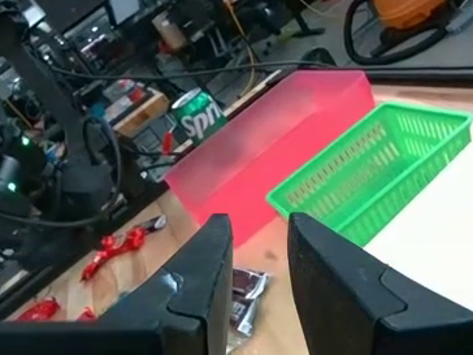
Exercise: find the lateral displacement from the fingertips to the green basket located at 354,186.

10.8cm right

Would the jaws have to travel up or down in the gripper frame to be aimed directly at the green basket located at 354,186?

down

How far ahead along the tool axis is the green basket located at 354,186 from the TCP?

27.8cm

